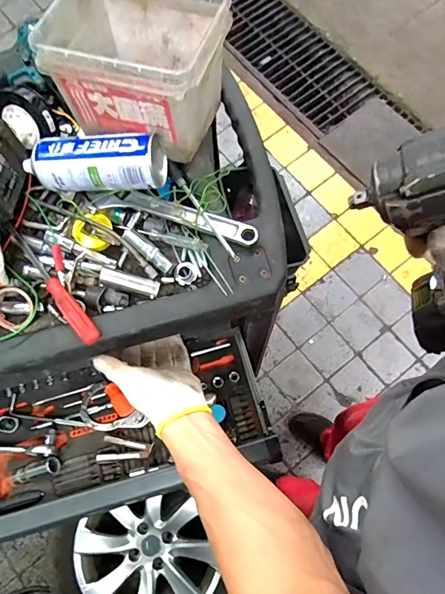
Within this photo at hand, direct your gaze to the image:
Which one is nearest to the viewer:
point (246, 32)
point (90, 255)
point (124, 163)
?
point (124, 163)

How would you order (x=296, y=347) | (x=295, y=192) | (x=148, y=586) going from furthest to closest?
1. (x=295, y=192)
2. (x=296, y=347)
3. (x=148, y=586)

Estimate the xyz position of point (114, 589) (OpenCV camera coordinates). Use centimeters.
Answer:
(-31.4, 85.5, 108.2)

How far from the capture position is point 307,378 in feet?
4.781

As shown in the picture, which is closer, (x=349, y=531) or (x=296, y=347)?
(x=349, y=531)

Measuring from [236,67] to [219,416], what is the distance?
5.936 feet

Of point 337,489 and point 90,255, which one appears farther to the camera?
point 90,255

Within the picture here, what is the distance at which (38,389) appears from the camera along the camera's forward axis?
68.1cm

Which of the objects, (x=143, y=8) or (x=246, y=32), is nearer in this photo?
(x=143, y=8)

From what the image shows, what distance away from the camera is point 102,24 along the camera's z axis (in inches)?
24.05

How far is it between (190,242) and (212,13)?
0.896 feet

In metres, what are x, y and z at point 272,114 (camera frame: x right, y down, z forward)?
(0.215, -0.768, 1.895)

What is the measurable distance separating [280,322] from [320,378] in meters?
0.253

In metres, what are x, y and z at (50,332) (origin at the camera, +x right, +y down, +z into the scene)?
(-0.226, 0.050, 0.535)

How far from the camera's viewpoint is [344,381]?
4.755 feet

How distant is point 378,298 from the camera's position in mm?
1550

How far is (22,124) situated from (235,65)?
64.71 inches

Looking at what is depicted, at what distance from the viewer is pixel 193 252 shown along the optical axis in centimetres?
57.8

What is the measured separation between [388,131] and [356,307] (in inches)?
33.90

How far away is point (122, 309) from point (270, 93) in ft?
5.610

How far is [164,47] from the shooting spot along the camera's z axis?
611 mm

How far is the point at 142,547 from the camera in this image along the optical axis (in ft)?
3.704

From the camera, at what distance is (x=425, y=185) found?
33.0 cm
